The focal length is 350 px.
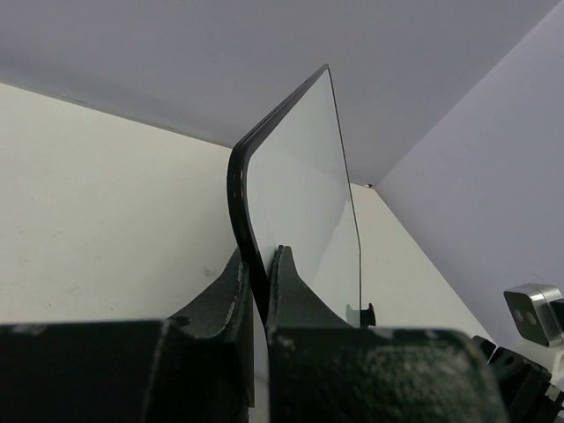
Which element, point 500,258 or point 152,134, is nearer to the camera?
point 152,134

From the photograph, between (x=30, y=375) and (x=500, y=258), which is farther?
(x=500, y=258)

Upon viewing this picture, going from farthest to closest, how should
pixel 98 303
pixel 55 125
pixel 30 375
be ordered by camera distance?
pixel 55 125
pixel 98 303
pixel 30 375

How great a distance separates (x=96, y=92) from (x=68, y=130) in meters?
0.116

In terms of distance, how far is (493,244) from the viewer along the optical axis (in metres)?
0.764

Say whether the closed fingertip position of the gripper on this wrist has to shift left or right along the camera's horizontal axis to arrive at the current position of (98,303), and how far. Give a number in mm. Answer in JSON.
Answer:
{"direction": "left", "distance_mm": 141}

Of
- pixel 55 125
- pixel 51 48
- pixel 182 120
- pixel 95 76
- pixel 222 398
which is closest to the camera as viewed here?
pixel 222 398

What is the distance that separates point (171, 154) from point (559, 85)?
78.2cm

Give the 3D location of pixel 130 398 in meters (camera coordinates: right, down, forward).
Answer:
(-0.013, 0.017, 0.031)

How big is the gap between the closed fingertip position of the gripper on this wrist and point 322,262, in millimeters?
97

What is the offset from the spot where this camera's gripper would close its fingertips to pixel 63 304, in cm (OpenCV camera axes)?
(-16.0, 5.0, 11.1)

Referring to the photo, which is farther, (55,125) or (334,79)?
(334,79)

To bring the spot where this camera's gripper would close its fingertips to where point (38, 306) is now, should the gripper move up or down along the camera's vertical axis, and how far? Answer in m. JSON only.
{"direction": "down", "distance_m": 0.049}

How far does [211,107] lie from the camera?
22.96 inches

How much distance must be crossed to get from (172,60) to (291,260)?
46.8 cm

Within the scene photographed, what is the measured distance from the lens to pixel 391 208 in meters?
0.948

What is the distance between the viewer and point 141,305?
11.73 inches

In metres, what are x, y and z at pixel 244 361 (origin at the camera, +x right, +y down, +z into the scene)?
(-0.007, 0.030, 0.070)

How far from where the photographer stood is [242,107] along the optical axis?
60.8 cm

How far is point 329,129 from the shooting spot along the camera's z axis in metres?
0.317

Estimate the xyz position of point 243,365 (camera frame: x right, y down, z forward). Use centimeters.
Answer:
(-0.7, 3.0, 6.8)

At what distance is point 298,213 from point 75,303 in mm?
200

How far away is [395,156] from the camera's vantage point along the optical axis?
0.917 metres

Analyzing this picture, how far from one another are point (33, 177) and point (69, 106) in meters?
0.151

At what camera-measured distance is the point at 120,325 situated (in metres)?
0.036

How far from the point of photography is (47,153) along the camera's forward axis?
0.355 m

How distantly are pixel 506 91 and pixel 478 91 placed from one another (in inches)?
2.29
